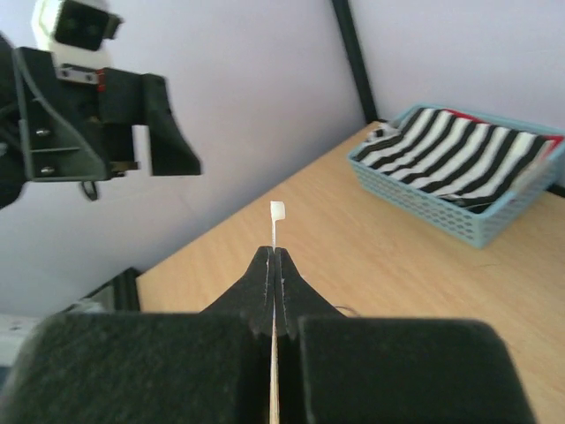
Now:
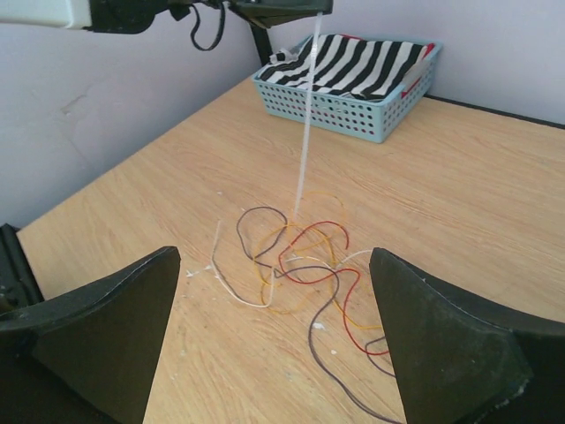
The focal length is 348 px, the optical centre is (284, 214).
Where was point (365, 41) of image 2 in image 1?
[476, 122]
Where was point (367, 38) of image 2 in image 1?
[480, 118]
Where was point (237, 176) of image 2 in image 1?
[321, 259]
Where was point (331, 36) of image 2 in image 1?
[437, 111]
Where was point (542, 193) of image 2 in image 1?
out of view
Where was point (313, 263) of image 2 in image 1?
hidden
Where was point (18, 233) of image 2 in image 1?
[137, 278]
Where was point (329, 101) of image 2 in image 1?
[424, 198]
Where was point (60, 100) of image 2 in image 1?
hidden
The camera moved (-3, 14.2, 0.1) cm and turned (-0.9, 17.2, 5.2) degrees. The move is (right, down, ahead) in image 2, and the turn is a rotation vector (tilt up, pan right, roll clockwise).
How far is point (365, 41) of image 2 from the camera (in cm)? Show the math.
Match in image 1: (476, 122)
Lens distortion: small
Corrected for the turn = (476, 122) rotated by (0.9, -17.2, -5.2) degrees = (349, 115)
Parallax in y = 115 − 41 = 74 px
Pixels from centre = 115 − 214 = -99 px
Depth = (focal length × move down − pixels from centre × move ahead) ÷ parallax = (348 × 14.2 − (-99) × 0.1) ÷ 74 = (4941.6 − (-9.9)) ÷ 74 = 4951.5 ÷ 74 = 66.9 cm
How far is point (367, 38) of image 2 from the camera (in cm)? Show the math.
Match in image 1: (480, 118)
Lens distortion: small
Corrected for the turn = (480, 118) rotated by (0.9, -17.2, -5.2) degrees = (351, 111)
Parallax in y = 111 − 38 = 73 px
Pixels from centre = 111 − 214 = -103 px
Depth = (focal length × move down − pixels from centre × move ahead) ÷ parallax = (348 × 14.2 − (-103) × 0.1) ÷ 73 = (4941.6 − (-10.3)) ÷ 73 = 4951.9 ÷ 73 = 67.8 cm
